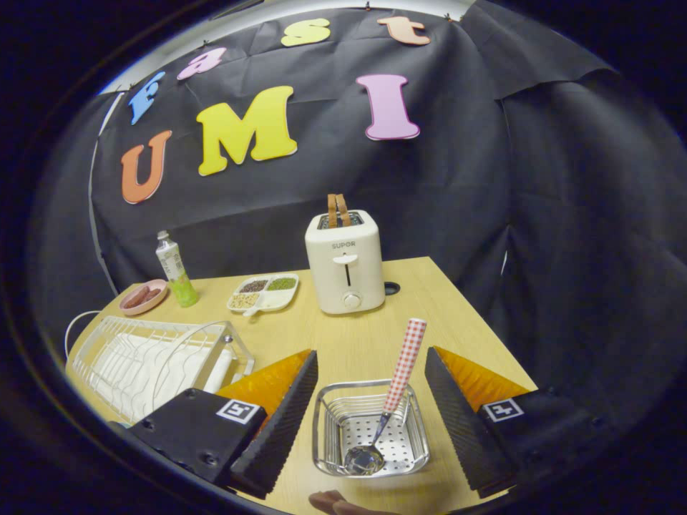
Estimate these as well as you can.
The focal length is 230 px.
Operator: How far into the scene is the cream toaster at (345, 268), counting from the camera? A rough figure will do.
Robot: Its depth is about 370 mm.
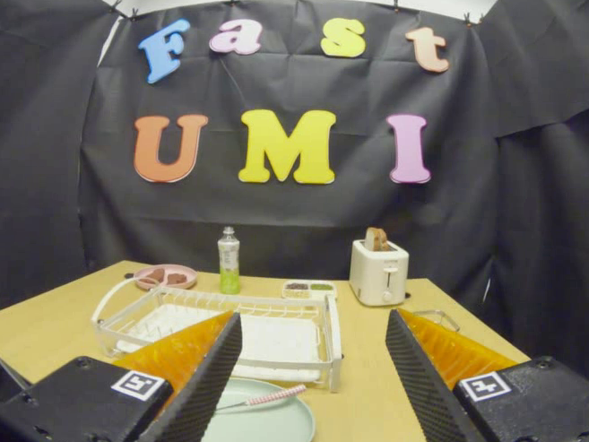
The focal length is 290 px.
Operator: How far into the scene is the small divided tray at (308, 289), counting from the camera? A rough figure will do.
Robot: Its depth is about 856 mm.
